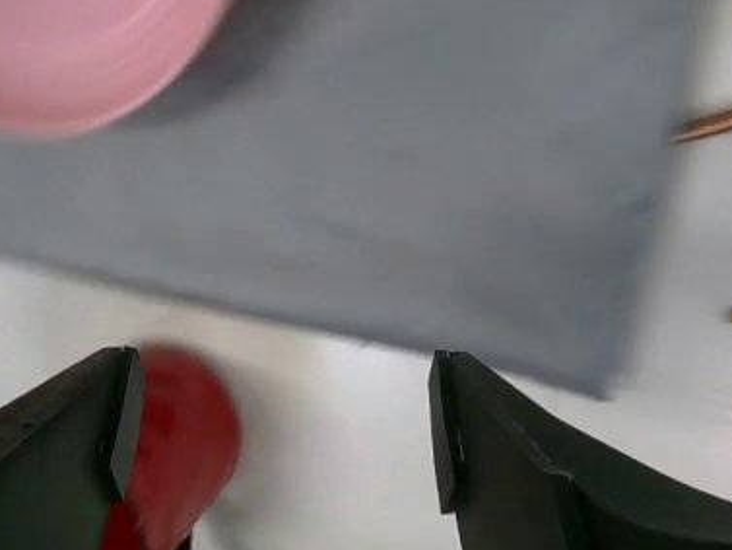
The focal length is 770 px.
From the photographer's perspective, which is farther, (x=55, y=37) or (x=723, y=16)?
(x=55, y=37)

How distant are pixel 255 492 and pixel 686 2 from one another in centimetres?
26.7

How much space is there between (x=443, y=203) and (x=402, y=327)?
54mm

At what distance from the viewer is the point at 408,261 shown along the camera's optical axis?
11.35 inches

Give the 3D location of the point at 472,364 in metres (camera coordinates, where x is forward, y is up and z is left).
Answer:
(0.136, -0.016, -0.019)

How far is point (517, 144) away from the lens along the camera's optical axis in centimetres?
26.6

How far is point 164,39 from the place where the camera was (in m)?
0.28

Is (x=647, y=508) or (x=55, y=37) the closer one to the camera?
(x=647, y=508)

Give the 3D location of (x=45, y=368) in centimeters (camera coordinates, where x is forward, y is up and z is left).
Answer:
(37.8, -4.8, 16.4)

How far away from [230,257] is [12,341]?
0.480 feet

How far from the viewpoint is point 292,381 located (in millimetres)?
331

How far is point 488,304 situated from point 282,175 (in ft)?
0.30

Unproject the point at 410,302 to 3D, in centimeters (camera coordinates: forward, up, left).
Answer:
(29.6, -1.0, -1.7)

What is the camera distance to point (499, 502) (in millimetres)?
106

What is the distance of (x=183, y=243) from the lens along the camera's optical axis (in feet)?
1.05

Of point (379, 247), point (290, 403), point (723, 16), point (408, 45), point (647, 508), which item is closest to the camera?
point (647, 508)

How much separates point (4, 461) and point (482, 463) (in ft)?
0.22

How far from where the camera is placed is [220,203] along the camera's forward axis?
306 millimetres

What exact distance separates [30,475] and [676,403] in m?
0.24

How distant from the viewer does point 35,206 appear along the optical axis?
0.34 m

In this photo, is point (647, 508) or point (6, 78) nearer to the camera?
point (647, 508)

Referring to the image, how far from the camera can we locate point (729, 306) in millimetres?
263

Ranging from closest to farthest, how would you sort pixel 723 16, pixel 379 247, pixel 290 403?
pixel 723 16 → pixel 379 247 → pixel 290 403
